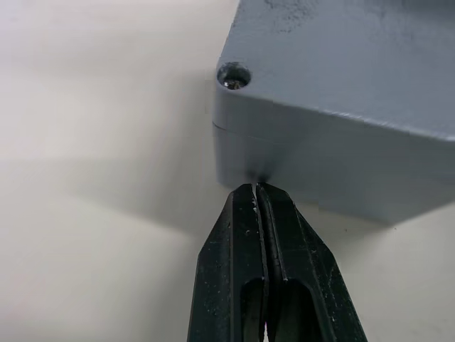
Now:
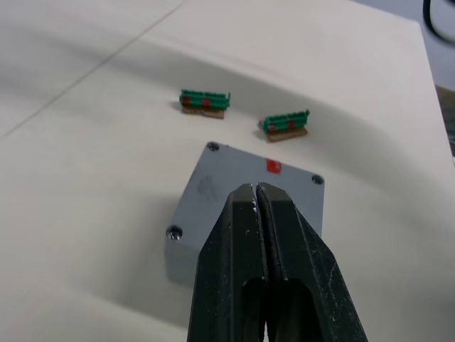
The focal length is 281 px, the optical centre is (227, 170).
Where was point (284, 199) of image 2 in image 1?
on the gripper
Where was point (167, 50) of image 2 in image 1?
out of view
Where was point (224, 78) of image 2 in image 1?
out of view
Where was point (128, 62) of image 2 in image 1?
out of view
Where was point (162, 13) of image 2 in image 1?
out of view
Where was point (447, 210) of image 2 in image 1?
out of view
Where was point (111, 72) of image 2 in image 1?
out of view
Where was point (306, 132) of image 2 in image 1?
out of view
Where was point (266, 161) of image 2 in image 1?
out of view
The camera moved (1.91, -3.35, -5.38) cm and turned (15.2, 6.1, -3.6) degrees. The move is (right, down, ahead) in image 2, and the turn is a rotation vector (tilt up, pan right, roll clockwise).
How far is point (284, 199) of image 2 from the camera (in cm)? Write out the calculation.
Same point in image 1: it moves with the camera, so can't triangulate
Depth ≈ 7.6 cm
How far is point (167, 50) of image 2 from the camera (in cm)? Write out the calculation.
Same point in image 1: out of view, so can't triangulate
Depth ≈ 36.3 cm
